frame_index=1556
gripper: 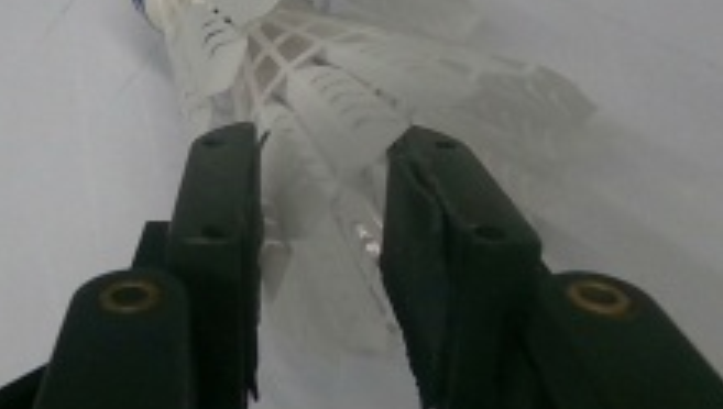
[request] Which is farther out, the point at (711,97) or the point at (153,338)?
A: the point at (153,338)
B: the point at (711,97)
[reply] B
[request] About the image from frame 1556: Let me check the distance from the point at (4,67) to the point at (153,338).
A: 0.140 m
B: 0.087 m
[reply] A
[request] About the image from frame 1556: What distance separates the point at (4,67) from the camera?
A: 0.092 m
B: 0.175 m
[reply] B
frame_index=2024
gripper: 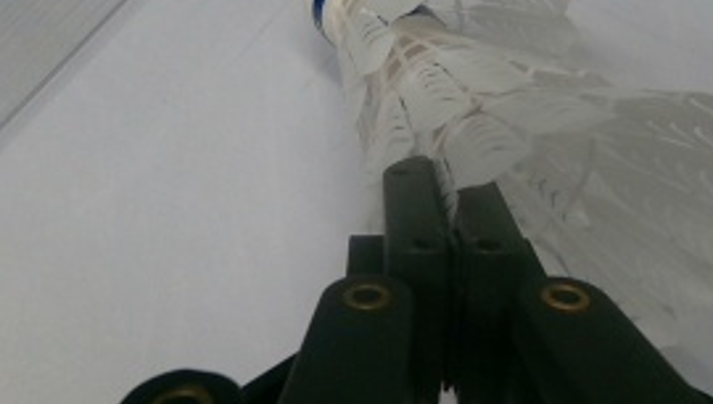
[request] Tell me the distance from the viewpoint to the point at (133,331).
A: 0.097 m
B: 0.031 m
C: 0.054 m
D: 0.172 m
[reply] D
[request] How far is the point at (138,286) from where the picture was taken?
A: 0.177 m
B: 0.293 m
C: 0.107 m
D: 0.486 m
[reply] A
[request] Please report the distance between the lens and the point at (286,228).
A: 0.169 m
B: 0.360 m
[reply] A
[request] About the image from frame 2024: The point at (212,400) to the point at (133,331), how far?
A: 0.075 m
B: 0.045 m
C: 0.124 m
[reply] C
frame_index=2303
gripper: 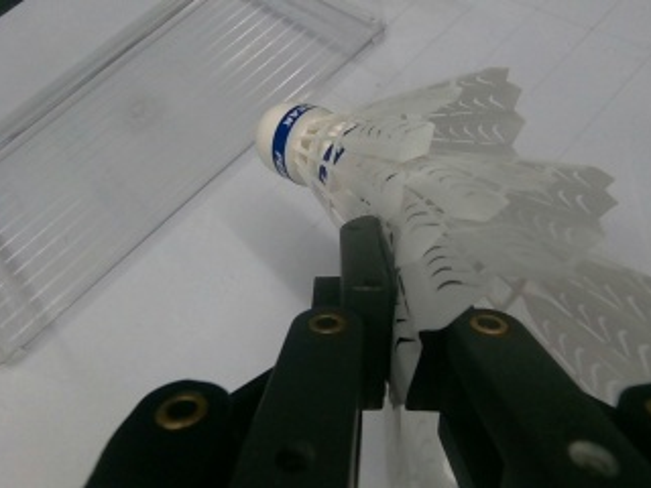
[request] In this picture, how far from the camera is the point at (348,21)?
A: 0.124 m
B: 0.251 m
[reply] B
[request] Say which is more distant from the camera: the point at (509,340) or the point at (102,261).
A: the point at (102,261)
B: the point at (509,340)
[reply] A
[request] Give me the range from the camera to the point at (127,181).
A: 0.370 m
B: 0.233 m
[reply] B
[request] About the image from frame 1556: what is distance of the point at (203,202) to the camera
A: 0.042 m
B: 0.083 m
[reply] B
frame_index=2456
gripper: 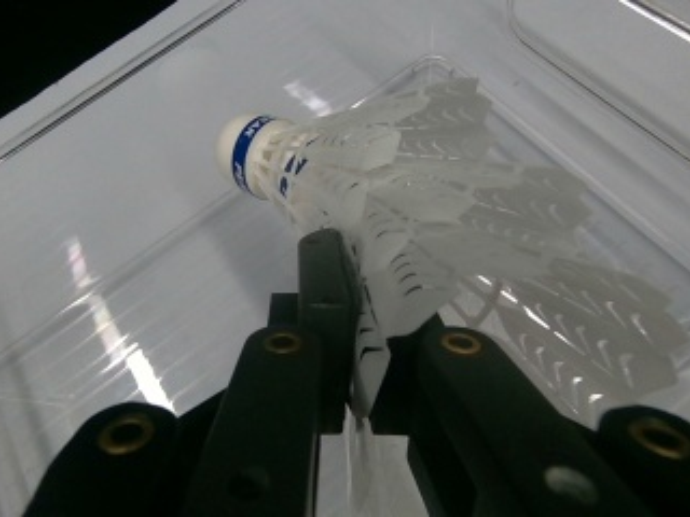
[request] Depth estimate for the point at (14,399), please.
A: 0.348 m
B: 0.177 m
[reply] B
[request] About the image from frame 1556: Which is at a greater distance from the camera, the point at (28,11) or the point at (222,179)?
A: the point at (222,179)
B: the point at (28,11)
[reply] B
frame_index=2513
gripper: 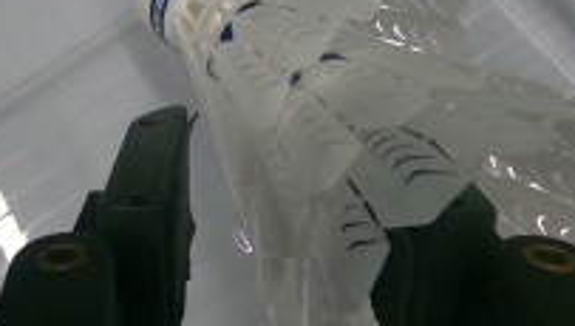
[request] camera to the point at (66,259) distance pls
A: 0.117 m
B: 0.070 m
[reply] B
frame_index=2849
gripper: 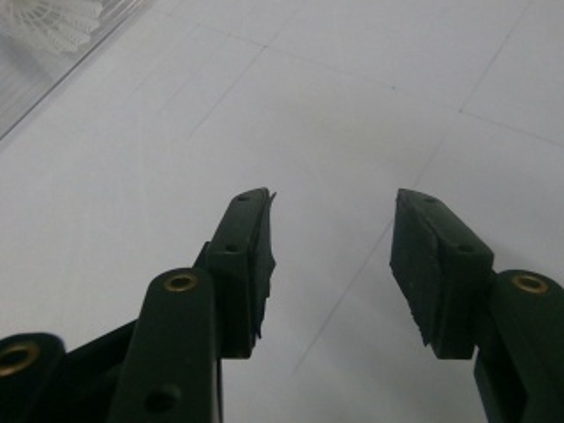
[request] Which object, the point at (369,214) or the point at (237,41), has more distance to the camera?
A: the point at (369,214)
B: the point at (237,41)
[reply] B
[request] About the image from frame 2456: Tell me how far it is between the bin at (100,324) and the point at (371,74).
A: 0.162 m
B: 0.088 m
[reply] A
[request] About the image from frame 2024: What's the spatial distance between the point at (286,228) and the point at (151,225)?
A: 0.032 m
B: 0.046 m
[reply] B
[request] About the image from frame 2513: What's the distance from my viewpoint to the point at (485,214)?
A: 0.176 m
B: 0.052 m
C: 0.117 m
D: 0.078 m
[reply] D
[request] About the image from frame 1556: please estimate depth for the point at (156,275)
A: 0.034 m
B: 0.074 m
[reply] B
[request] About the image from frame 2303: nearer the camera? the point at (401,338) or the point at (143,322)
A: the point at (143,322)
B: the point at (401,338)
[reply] B
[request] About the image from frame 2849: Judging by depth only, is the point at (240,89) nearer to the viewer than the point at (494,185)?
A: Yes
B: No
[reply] B
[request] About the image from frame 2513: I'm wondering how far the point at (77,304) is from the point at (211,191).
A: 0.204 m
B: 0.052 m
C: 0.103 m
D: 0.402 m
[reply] C
